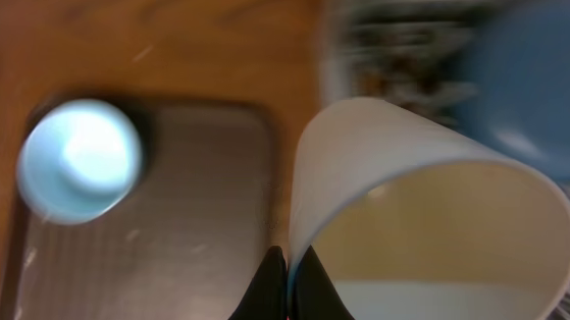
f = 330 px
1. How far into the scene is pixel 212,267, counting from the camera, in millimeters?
386
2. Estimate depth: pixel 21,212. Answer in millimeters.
386
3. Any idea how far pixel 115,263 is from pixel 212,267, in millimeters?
113
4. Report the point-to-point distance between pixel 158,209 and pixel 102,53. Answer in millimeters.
205
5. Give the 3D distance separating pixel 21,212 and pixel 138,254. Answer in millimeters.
147
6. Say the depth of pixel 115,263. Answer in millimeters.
385
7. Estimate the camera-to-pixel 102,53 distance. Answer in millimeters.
401
